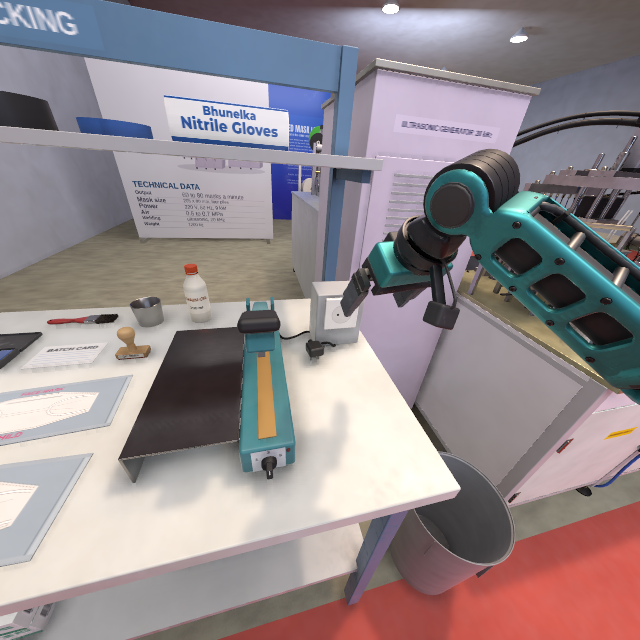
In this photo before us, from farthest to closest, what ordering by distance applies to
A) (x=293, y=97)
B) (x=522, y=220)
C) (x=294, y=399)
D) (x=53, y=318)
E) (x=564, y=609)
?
(x=293, y=97) → (x=564, y=609) → (x=53, y=318) → (x=294, y=399) → (x=522, y=220)

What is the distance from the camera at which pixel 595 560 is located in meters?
0.986

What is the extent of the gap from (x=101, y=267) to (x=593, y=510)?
4.781 m

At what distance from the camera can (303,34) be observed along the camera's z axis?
7141mm

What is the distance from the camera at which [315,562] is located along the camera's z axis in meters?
0.707

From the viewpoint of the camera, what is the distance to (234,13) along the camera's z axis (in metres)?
6.377

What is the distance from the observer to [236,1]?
589.4 centimetres

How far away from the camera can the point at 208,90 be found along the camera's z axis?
11.504ft

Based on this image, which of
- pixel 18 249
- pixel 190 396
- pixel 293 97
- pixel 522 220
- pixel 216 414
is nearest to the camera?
pixel 522 220

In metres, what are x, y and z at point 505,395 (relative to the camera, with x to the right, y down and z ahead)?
(0.680, 0.277, 0.910)

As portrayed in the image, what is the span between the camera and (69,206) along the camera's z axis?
3799 mm

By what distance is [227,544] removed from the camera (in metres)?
0.302

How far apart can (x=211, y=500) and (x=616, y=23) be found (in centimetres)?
1121.2

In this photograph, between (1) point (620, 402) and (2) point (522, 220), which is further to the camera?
(1) point (620, 402)

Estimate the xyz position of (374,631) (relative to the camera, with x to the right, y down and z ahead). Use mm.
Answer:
(175, 1001, 798)

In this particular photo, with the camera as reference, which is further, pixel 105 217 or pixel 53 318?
pixel 105 217

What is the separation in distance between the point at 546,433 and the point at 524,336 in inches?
12.11

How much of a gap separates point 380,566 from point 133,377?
1.093 m

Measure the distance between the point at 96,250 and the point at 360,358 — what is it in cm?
475.2

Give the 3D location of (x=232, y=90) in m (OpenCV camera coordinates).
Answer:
(-1.255, -3.292, 3.561)

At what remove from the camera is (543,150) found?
930.9 cm

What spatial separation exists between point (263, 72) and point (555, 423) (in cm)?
123.4

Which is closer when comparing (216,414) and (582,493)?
(216,414)
